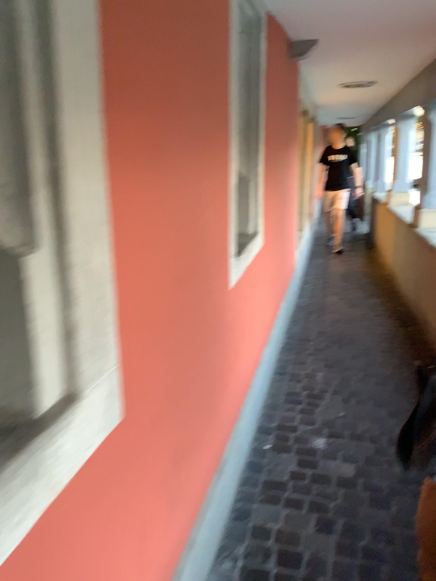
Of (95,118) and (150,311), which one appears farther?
(150,311)

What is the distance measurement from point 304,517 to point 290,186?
2.45 m

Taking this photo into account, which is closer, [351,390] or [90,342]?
[90,342]

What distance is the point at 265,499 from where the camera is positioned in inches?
78.3

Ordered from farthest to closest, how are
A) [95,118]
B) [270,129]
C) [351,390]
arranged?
[270,129]
[351,390]
[95,118]

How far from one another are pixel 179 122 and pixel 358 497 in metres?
1.65

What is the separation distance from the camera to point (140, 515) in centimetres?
108

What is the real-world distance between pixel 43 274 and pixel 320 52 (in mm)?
3436

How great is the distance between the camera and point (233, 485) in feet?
6.64

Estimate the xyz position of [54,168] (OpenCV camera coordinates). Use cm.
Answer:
(-24, -17, 71)

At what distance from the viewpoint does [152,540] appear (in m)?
1.16

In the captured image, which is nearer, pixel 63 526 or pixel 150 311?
pixel 63 526

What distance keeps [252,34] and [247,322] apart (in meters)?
1.36

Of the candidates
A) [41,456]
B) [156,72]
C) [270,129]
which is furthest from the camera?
[270,129]

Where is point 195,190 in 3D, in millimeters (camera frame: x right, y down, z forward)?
(-59, -253, 1307)

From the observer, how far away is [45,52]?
675 millimetres

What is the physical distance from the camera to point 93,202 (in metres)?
0.79

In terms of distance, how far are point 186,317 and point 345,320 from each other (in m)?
3.08

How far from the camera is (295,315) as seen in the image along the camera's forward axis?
429 cm

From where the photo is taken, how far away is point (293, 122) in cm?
355

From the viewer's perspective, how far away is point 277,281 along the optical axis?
3.53 meters

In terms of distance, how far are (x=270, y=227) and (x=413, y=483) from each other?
1.89 meters

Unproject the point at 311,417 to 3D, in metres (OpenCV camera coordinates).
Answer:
(0.51, 0.72, 2.61)
